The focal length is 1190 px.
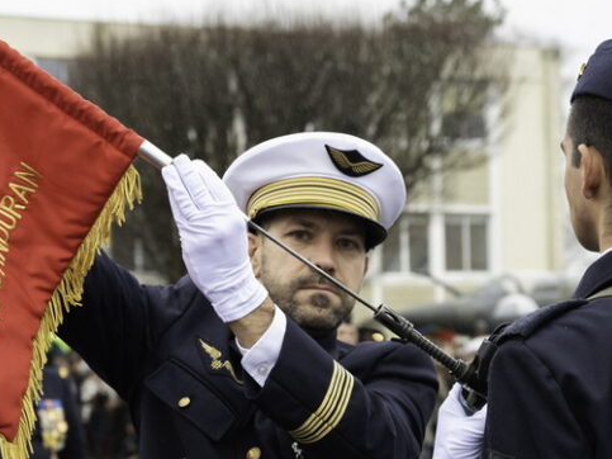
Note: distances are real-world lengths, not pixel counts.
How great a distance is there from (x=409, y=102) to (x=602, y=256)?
22.3m

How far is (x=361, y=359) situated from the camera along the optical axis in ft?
9.22

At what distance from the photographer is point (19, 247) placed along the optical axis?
2675mm

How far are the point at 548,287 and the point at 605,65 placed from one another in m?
28.3

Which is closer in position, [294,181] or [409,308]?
[294,181]

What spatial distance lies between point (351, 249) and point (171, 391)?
1.87 ft

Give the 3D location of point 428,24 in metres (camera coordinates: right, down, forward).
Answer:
(2.54, -4.21, 24.67)

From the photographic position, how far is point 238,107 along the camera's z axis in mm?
23055

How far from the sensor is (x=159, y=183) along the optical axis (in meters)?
22.7

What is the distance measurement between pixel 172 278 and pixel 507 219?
1629 cm

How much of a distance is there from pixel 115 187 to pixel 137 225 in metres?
22.3

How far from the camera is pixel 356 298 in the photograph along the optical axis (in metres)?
2.66

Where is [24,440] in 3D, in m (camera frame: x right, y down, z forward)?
(-0.61, 0.46, 2.60)

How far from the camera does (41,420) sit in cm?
604

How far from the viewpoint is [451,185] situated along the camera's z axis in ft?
104

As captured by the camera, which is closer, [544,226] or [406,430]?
[406,430]

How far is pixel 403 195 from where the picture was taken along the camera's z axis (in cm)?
306

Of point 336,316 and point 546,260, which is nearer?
point 336,316

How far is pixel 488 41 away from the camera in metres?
26.1

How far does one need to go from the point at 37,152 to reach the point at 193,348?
56 cm

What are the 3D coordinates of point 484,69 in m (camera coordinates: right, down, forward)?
(3.87, -3.46, 25.74)
